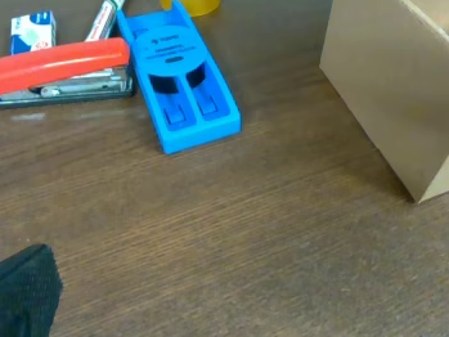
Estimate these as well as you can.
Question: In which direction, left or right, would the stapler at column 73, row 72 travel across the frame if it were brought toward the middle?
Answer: Right.

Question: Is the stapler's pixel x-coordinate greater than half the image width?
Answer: No.

